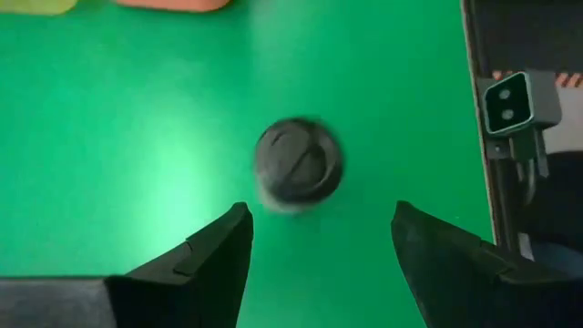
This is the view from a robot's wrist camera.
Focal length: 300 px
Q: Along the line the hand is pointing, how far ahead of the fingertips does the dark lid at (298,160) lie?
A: 31mm
